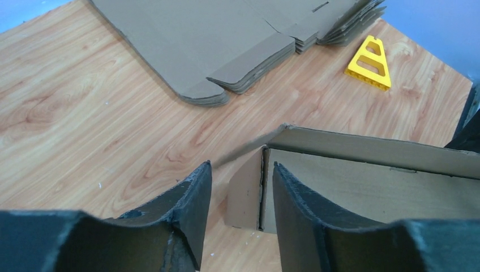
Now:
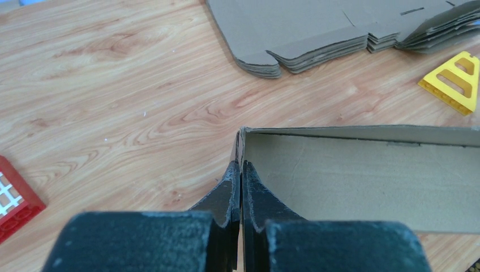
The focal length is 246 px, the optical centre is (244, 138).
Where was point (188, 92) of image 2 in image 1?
[140, 145]
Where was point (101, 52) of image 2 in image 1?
[15, 128]
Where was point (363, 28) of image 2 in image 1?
[287, 32]
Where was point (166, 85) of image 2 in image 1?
[113, 145]
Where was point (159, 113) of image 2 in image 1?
[117, 178]
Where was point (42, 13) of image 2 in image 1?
out of view
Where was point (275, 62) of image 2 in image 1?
[221, 90]
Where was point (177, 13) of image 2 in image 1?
[95, 58]
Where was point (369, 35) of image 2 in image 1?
[295, 40]
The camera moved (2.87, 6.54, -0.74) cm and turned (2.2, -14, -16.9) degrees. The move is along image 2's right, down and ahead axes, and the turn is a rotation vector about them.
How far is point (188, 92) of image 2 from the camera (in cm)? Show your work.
Match in image 1: (140, 145)
Lens distortion: small
Without the rotation = (140, 145) rotated by (-2.2, 14, 16.9) degrees = (206, 134)
Shift in y = 134 − 92 = 42 px
Pixels from centre = 134 − 138 = -4 px
Depth = (focal length × move down − pixels from centre × move ahead) / shift = (246 × 6.54 − (-4) × (-0.74)) / 42 = (1608.84 − 2.96) / 42 = 1605.88 / 42 = 38.2 cm
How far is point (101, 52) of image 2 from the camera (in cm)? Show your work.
Match in image 1: (15, 128)
Lens distortion: small
Without the rotation = (15, 128) rotated by (-2.2, 14, 16.9) degrees = (117, 91)
Shift in y = 91 − 52 = 39 px
Pixels from centre = 91 − 138 = -47 px
Depth = (focal length × move down − pixels from centre × move ahead) / shift = (246 × 6.54 − (-47) × (-0.74)) / 39 = (1608.84 − 34.78) / 39 = 1574.06 / 39 = 40.4 cm
